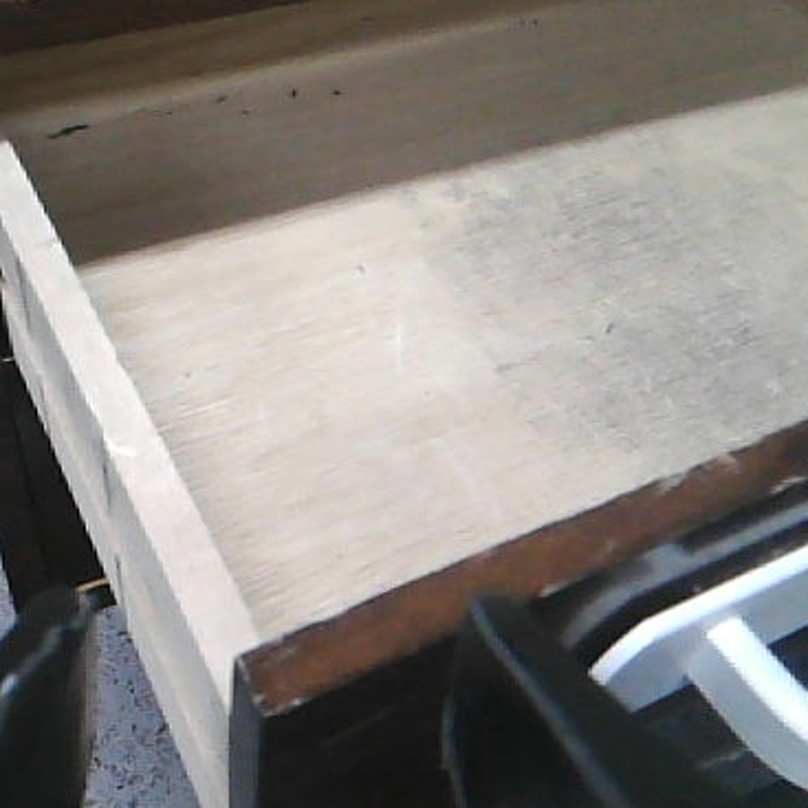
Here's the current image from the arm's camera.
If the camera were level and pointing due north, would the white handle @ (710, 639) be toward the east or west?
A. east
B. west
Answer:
A
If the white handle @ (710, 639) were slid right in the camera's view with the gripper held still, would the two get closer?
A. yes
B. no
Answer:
B
